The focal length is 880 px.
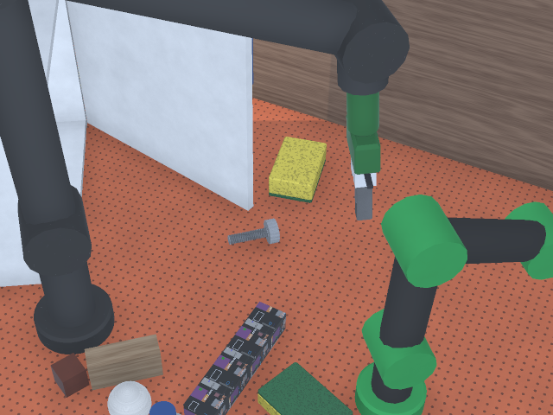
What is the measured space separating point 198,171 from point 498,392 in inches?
23.47

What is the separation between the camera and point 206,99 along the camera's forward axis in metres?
1.34

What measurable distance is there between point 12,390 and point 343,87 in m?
0.60

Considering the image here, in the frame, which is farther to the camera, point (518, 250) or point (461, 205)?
point (461, 205)

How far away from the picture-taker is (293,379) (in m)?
1.17

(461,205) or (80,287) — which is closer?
(80,287)

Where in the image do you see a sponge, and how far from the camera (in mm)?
[297,169], 1457 mm

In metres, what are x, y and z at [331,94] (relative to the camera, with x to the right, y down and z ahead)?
(0.098, -0.202, 1.574)

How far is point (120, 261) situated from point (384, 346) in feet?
1.57

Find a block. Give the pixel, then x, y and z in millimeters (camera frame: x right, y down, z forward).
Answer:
(123,361), at (-203, 206, 1161)

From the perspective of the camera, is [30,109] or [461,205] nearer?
[30,109]

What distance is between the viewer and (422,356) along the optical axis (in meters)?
1.06

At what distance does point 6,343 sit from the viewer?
1238 mm

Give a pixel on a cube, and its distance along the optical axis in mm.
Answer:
(70, 374), 1159 mm

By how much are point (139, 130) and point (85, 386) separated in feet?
1.63

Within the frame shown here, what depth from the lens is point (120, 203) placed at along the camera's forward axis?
1.45m

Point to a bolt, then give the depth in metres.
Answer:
[255, 234], 1.368 metres

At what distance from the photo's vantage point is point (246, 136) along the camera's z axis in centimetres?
133.0

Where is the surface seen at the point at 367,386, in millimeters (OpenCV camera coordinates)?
(120, 234, 1154)

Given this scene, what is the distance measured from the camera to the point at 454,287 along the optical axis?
1.33m

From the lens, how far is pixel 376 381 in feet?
3.70
